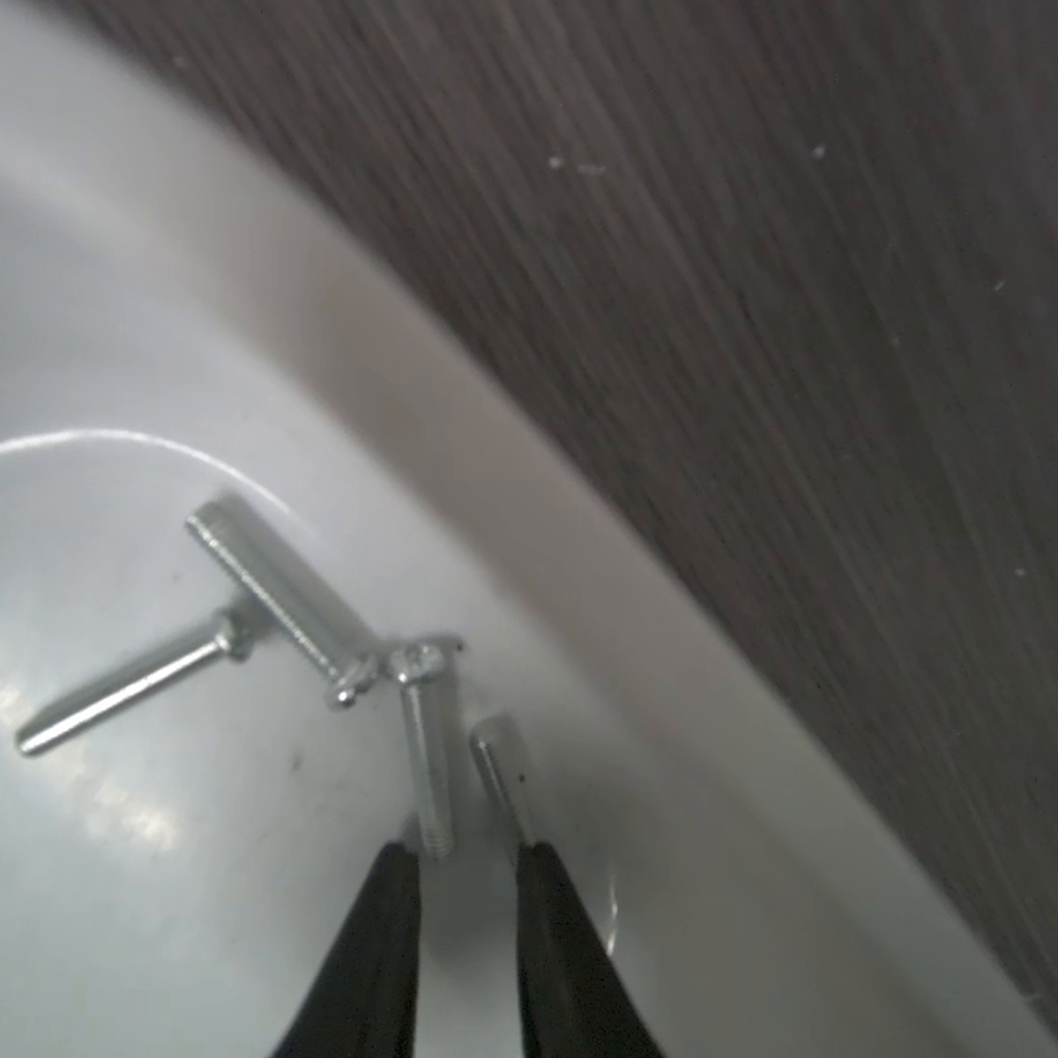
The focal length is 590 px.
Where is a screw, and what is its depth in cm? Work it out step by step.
Position in the image: (418, 663)
Endpoints: (414, 642), (454, 843)
Span in the image = sqrt((454 - 414)^2 + (843 - 642)^2) = 205 px
True span ≈ 3.3 cm
Depth = focal length * true span / span in the image = 590 * 3.3 / 205 = 9.5 cm
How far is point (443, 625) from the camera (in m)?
0.091
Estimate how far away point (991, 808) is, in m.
0.130
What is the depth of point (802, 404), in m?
0.102
